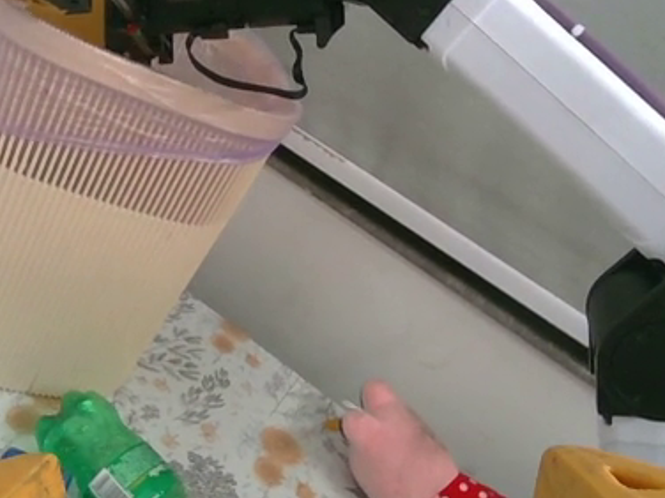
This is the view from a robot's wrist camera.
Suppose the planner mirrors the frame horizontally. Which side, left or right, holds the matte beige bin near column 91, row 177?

right

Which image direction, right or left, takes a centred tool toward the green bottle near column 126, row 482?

left

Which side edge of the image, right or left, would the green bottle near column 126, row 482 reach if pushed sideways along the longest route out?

right

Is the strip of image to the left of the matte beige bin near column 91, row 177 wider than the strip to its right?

no

